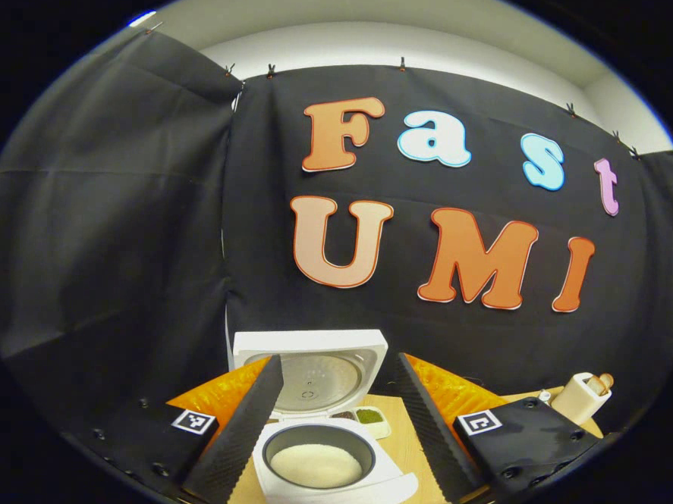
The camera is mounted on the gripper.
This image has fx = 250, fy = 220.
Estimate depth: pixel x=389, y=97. Close to 23.2 inches.
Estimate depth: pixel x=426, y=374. Close to 4.3 inches.
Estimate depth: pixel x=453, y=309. Close to 23.1 inches.
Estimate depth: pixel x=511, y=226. Close to 20.7 inches.
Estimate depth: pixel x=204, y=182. Close to 27.3 inches.
